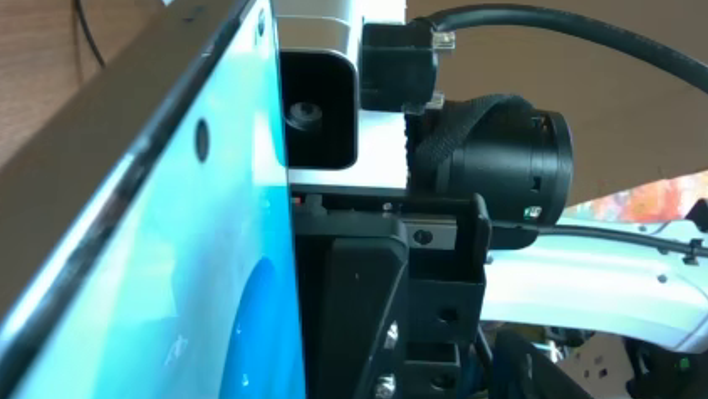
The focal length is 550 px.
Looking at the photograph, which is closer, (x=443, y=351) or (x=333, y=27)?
(x=333, y=27)

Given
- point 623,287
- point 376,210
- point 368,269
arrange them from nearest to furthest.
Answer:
point 368,269 < point 376,210 < point 623,287

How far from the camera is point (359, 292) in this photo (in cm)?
13.1

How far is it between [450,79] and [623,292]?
645 mm

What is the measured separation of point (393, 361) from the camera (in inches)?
5.89

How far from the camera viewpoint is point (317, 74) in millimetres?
113

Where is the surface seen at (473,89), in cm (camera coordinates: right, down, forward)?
(19.5, -17.9, 86.8)

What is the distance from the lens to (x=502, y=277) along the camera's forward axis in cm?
27.6

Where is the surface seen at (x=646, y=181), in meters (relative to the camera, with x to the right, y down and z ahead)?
(0.471, -0.028, 0.852)

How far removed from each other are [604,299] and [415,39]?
21.3 cm

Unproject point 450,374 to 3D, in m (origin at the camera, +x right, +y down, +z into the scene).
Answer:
(0.030, 0.054, 0.170)

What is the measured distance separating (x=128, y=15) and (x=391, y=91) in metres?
0.426

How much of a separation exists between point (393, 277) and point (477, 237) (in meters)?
0.036

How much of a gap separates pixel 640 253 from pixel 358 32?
0.229 meters

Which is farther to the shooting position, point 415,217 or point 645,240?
point 645,240

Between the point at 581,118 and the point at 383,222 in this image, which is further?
the point at 581,118

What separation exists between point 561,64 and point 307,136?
78.9 centimetres

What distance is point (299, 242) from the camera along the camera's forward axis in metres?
0.144

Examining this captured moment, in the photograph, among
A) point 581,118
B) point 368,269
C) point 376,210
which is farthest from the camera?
point 581,118

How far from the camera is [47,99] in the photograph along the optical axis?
380mm

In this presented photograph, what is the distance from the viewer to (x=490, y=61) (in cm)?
84.2

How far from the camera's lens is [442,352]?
0.171m

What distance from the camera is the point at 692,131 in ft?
2.645
